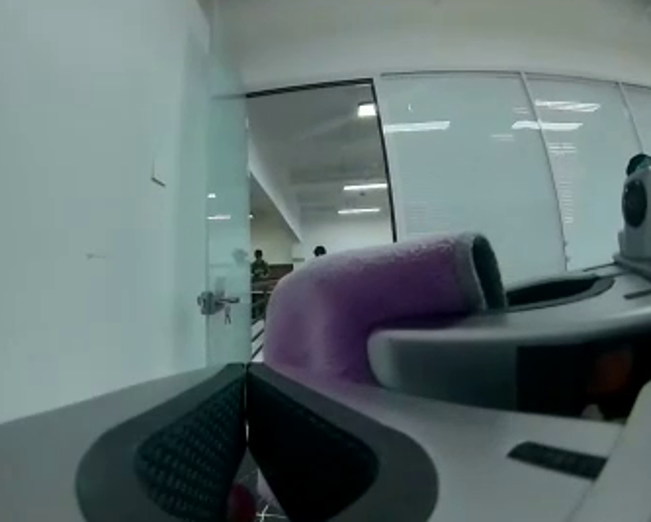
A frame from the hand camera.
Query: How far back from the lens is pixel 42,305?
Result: 386 millimeters
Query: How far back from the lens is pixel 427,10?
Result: 1733 millimeters
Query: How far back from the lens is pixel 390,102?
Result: 1739 millimeters
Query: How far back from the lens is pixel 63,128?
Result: 408 millimeters
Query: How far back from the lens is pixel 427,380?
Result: 96 millimeters
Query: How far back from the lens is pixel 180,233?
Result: 973 millimeters
